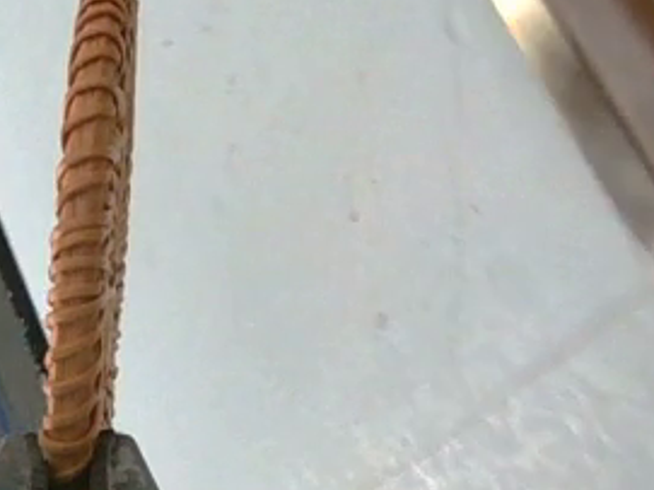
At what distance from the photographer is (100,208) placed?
112 millimetres

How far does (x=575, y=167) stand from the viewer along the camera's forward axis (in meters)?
0.204

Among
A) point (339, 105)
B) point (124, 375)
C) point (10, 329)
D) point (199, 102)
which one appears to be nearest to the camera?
point (339, 105)

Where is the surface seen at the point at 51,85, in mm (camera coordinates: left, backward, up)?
(98, -364, 57)

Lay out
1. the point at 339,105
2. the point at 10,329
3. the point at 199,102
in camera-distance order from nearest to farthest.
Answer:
1. the point at 339,105
2. the point at 199,102
3. the point at 10,329

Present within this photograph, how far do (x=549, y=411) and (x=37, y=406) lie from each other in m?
0.267

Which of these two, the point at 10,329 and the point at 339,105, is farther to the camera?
the point at 10,329

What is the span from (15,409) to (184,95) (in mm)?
209

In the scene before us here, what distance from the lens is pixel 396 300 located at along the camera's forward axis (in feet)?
0.807

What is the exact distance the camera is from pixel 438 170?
0.754 feet

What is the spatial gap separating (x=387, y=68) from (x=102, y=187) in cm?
13.4

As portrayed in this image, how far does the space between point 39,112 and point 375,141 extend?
178mm

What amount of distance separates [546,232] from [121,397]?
0.655ft

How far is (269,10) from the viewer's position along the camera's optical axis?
264mm

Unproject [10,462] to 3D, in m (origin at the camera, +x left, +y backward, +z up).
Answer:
(0.039, -0.122, -0.027)

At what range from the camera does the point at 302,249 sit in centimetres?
27.0

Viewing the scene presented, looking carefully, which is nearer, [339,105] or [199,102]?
[339,105]

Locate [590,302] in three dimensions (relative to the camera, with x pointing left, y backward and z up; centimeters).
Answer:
(-4.7, -20.6, -1.1)

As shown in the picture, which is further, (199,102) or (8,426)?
(8,426)

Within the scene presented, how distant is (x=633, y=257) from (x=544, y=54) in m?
0.039

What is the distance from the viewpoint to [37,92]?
0.375 meters

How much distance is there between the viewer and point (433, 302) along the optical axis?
0.780ft

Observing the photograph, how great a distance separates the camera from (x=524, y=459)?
225 millimetres
